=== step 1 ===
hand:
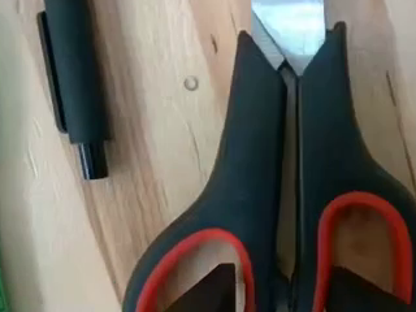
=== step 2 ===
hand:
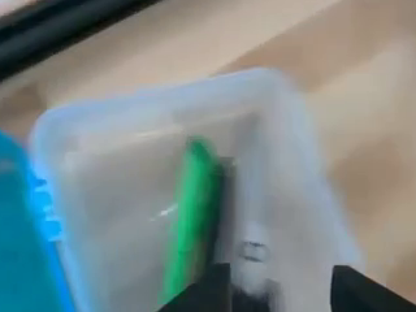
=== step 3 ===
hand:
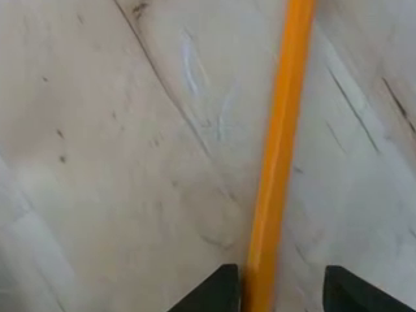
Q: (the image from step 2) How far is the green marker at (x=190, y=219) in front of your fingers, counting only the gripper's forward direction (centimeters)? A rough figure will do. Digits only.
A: 11
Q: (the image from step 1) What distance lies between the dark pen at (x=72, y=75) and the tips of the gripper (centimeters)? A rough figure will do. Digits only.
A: 7
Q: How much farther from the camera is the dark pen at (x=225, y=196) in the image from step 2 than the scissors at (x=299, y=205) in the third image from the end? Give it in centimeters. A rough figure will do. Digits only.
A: 14
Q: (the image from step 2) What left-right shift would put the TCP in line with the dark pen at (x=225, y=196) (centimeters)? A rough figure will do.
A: 2 left
